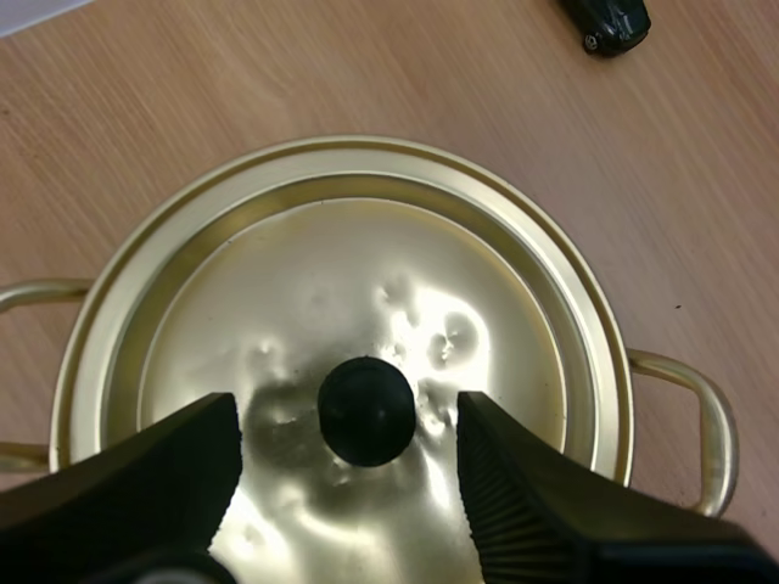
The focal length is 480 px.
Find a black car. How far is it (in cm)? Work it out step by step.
Pixel: (615, 24)
Endpoints: (578, 27), (649, 27)
Span in the image = 649 - 578 = 71 px
Real span ~ 3.4 cm
Depth = focal length * real span / span in the image = 480 * 3.4 / 71 = 23.0 cm
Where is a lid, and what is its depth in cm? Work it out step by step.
Pixel: (318, 254)
Endpoints: (65, 360), (623, 360)
Span in the image = 623 - 65 = 558 px
Real span ~ 17.1 cm
Depth = focal length * real span / span in the image = 480 * 17.1 / 558 = 14.7 cm
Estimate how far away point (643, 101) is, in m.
0.25
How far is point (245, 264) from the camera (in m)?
0.15
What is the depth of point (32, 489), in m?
0.07
